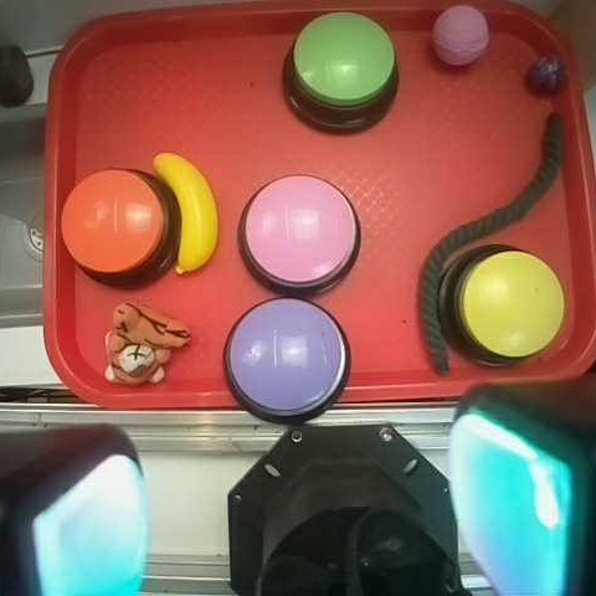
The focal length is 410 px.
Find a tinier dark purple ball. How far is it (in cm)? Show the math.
Pixel: (546, 73)
Edge pixels: (546, 56), (546, 93)
Apparent size = 93 − 56 = 37 px
True size ≈ 2.9 cm
Depth = focal length × true size / apparent size = 410 × 2.9 / 37 = 32.1 cm
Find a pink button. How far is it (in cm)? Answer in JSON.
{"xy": [297, 230], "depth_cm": 29.2}
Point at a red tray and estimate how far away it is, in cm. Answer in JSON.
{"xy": [98, 99], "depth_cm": 33.1}
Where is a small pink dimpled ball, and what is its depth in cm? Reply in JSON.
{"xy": [461, 34], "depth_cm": 30.1}
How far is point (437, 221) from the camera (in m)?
0.319
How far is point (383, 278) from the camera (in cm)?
31.6
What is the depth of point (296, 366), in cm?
27.8
